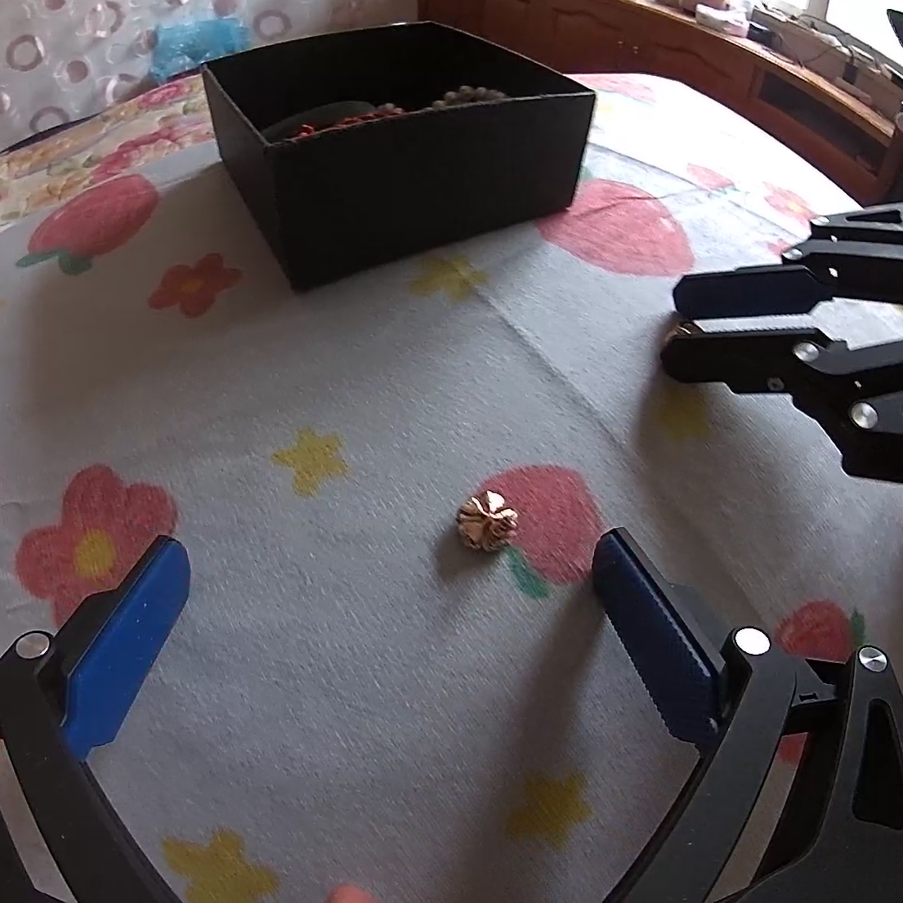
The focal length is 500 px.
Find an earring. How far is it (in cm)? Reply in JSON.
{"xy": [486, 519], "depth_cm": 11.4}
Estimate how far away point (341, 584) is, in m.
0.11
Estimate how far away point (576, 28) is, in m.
1.18
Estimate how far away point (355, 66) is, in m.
0.22
